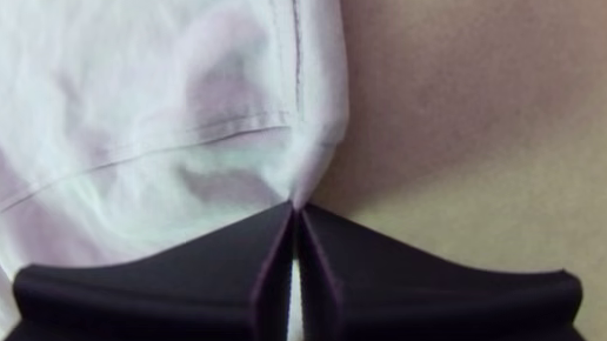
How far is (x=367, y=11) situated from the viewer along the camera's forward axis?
0.09m

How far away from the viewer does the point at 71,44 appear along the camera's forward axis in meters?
0.11

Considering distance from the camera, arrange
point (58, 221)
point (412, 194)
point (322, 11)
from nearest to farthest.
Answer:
1. point (322, 11)
2. point (412, 194)
3. point (58, 221)

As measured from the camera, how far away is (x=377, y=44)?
97 millimetres

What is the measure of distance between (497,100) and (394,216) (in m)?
0.04

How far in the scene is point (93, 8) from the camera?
10.5 cm

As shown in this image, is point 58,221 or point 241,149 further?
point 58,221

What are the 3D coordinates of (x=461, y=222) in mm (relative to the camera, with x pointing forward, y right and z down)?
(112, 46, 17)

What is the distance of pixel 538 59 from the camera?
0.301ft

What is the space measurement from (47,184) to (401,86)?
12.6cm

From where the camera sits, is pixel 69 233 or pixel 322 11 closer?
pixel 322 11

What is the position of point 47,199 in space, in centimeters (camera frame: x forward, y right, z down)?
(13.1, -9.6, 1.4)

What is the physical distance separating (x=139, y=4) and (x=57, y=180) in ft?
0.23

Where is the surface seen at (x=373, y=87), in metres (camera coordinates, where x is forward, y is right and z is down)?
(0.102, 0.018, -0.021)

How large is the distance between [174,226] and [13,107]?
79 mm

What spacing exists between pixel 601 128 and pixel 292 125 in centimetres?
9.1

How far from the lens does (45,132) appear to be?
0.12 meters

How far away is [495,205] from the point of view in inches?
4.28

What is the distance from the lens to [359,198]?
11.4 cm

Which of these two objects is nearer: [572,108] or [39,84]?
[572,108]

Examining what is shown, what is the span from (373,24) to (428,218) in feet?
0.19

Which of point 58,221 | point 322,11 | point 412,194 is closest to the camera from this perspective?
point 322,11

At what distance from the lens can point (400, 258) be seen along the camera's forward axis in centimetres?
6.5
